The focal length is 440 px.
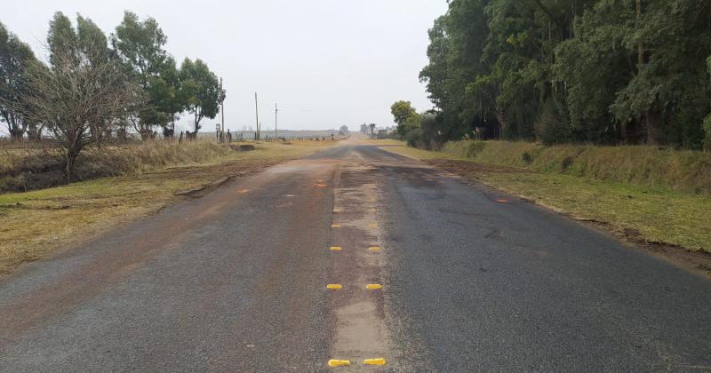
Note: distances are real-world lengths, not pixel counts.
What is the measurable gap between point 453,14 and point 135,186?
2443 centimetres

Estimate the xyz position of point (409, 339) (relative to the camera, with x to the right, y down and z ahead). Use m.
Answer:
(0.40, 1.13, 3.26)

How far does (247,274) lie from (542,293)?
2.99 meters

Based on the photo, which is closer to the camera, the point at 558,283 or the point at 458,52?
the point at 558,283

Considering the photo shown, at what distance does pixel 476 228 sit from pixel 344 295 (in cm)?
351

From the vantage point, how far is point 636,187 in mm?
12586

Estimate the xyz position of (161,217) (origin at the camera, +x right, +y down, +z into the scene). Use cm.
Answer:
(-358, 57, 814)

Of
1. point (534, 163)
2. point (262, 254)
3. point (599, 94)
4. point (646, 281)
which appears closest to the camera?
point (646, 281)

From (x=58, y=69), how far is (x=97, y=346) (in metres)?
16.4

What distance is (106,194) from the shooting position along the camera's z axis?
37.5ft

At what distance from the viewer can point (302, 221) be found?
749 centimetres

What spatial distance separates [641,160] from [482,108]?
1949 cm

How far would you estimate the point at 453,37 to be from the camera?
103 feet

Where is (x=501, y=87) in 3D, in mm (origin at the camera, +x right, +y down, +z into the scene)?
(8925, -6049, 26922)

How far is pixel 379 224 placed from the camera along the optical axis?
727 cm

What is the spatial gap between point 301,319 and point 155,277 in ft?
6.59

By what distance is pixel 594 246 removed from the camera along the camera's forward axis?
6.00m

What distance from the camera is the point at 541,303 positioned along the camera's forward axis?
393 centimetres

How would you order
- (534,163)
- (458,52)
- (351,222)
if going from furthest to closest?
1. (458,52)
2. (534,163)
3. (351,222)

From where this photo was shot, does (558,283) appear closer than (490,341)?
No

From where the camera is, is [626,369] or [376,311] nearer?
[626,369]

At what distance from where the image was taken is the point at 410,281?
450cm

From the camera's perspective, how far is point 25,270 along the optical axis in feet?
16.6
